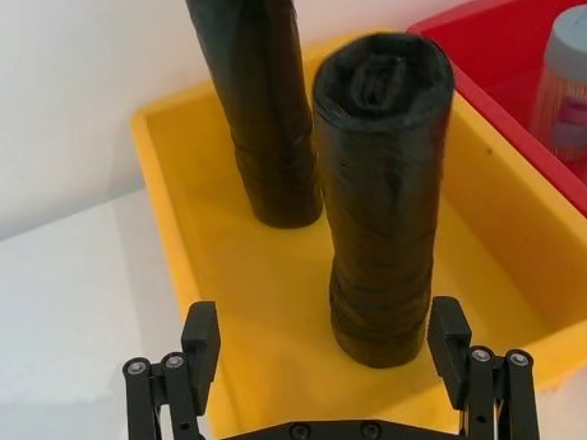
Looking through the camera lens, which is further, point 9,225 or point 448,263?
point 9,225

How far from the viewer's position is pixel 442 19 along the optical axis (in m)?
0.329

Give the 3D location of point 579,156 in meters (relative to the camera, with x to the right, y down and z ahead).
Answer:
(0.185, -0.041, 0.320)

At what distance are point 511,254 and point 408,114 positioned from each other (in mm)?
161

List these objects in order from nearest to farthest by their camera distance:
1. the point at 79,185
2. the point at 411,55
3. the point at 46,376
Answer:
the point at 411,55 → the point at 46,376 → the point at 79,185

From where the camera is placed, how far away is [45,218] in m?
0.373

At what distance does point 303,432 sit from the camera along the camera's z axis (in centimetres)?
11.0

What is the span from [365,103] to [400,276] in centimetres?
7.4

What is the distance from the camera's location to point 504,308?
26.6 centimetres

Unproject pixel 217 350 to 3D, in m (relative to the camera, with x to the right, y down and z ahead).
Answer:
(-0.025, 0.043, 0.164)

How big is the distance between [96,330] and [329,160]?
0.707ft

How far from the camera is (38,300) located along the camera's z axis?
0.323 metres

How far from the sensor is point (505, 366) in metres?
0.141

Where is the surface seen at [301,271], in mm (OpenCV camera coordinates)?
(5, 31, 304)

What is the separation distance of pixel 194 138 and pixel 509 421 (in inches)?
10.41

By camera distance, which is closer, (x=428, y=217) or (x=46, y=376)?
(x=428, y=217)

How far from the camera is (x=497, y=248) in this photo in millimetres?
277

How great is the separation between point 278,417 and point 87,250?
0.602 ft

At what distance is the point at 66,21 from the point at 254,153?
0.419 feet

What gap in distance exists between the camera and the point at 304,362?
0.865 feet

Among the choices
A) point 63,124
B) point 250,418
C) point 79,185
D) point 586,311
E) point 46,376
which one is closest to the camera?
point 586,311

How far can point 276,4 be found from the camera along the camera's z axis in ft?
0.717

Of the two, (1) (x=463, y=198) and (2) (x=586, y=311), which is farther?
(1) (x=463, y=198)
